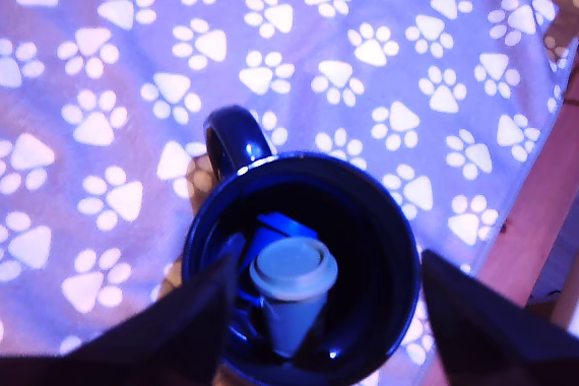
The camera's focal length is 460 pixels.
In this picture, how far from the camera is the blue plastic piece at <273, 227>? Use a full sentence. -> The distance between the lens and the blue plastic piece at <273, 227> is 8.2 in.
